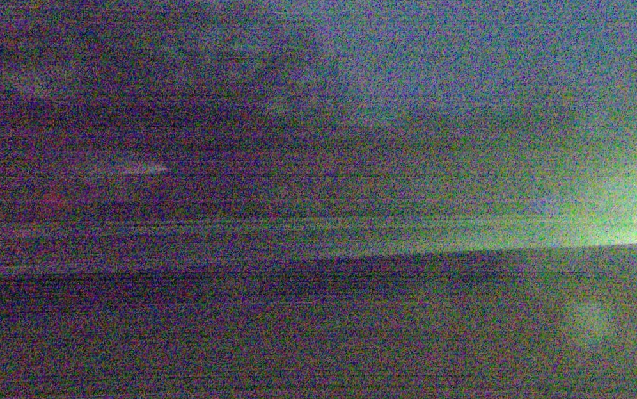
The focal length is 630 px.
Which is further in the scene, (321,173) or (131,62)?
(131,62)

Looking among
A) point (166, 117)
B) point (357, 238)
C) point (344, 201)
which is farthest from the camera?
point (344, 201)

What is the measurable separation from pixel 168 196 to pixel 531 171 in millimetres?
21096

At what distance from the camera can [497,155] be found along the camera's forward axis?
1383 inches

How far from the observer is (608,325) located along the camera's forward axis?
414 centimetres

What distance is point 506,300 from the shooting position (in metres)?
3.83

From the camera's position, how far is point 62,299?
182 inches

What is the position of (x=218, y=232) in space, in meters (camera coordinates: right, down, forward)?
(-4.10, 1.32, 26.83)

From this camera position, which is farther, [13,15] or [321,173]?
[13,15]

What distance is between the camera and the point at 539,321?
12.8 feet

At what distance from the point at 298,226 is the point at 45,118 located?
1069 cm

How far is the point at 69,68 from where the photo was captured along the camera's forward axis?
41509mm

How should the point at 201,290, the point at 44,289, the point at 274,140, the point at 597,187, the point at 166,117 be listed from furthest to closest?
1. the point at 597,187
2. the point at 274,140
3. the point at 166,117
4. the point at 201,290
5. the point at 44,289

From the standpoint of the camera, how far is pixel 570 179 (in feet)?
124

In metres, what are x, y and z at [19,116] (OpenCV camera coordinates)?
(-11.13, -3.00, 24.77)

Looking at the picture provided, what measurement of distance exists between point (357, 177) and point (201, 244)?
36.9 ft

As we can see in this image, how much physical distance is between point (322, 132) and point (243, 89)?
9263mm

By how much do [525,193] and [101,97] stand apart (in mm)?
23395

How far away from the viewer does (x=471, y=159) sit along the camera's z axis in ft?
114

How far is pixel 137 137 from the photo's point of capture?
26.1m

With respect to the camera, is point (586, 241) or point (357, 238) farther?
point (357, 238)

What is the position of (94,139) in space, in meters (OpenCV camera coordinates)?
(-8.74, -2.29, 25.77)

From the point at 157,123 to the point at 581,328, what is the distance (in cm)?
2454
